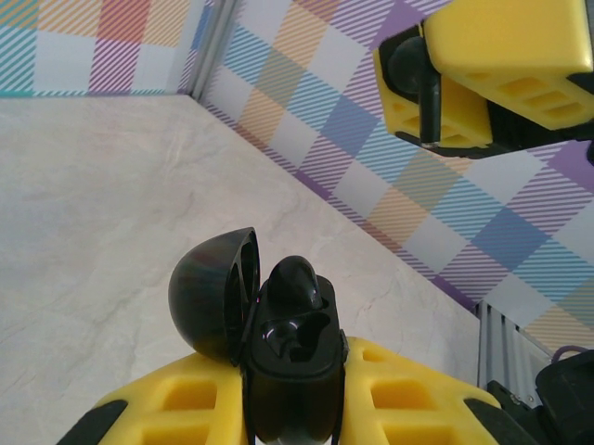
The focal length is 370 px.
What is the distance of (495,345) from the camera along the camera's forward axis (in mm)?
581

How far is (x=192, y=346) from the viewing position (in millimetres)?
71

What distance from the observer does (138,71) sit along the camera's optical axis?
664 millimetres

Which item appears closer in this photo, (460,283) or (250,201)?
(250,201)

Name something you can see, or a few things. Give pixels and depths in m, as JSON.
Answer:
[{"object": "open black charging case", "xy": [292, 370], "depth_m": 0.067}]

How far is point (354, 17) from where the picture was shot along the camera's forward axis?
2.101 ft

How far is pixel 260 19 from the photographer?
71.6 centimetres

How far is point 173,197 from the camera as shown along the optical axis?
480 mm

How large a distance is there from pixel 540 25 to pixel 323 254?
1.526 ft

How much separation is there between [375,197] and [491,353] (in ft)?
1.093

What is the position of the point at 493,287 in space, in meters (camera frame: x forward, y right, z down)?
(0.668, 0.372, 0.119)

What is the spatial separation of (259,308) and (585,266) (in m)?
0.708

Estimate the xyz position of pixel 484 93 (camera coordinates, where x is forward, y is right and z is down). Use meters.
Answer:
(0.107, 0.057, -0.039)

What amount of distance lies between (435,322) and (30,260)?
1.704 ft

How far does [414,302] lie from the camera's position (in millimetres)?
563

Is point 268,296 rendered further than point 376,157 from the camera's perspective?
No

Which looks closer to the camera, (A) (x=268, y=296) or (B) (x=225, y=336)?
(B) (x=225, y=336)

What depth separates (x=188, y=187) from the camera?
51.3 centimetres
